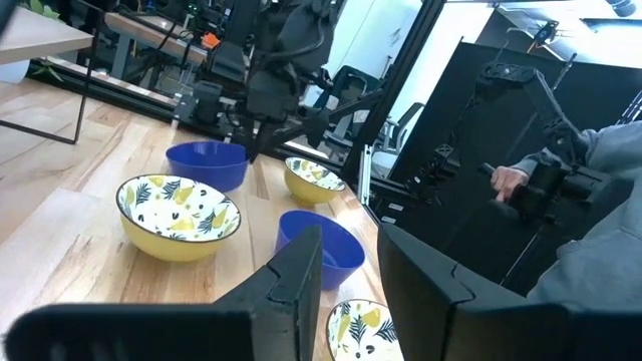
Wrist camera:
my fingertips and the patterned bowl seen at x=179, y=216: how far apart? Report lengths in centimetres. Answer: 33.0 cm
After going 13 cm forward, am I still short of the blue bowl seen at x=344, y=256? Answer yes or no. Answer: Yes
For the hand to aim right at the blue bowl seen at x=344, y=256, up or down according to its camera? Answer: Down
